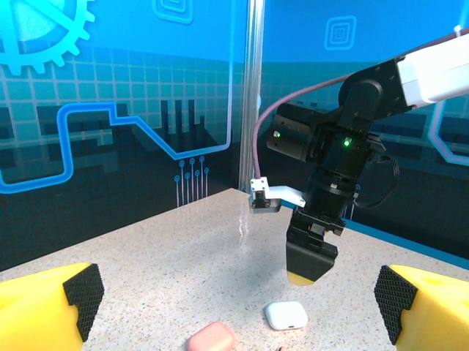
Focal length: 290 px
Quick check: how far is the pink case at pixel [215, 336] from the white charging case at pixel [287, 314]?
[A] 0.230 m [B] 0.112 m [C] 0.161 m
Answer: B
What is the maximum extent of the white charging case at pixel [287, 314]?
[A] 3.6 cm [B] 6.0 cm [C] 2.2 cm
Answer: B
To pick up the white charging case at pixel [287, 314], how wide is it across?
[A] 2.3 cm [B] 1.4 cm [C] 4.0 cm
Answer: C
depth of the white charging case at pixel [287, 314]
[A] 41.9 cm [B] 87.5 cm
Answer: A
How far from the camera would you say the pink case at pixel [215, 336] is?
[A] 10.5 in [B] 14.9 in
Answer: B
